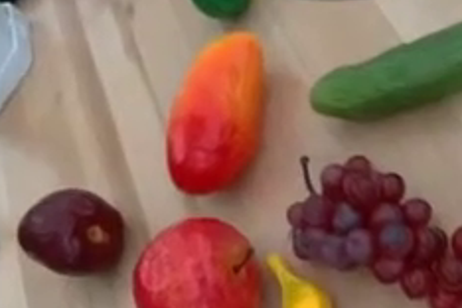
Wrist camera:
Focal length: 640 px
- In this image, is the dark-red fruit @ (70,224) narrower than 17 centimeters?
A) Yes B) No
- A) Yes
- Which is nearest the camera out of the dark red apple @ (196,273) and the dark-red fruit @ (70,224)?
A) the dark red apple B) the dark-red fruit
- A) the dark red apple
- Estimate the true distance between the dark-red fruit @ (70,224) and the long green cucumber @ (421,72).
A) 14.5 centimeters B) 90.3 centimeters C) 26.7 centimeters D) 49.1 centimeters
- C) 26.7 centimeters
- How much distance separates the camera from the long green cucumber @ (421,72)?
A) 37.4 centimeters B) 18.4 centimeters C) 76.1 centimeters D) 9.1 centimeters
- A) 37.4 centimeters
